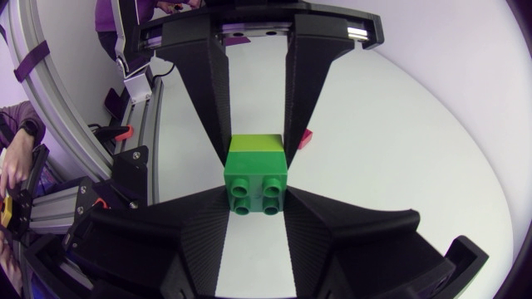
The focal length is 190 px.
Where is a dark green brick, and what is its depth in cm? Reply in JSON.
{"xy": [256, 182], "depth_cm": 9.2}
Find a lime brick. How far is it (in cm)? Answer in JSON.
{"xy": [257, 145], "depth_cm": 11.0}
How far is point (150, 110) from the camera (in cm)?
34.5
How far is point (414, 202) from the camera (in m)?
0.229
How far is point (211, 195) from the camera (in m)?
0.084
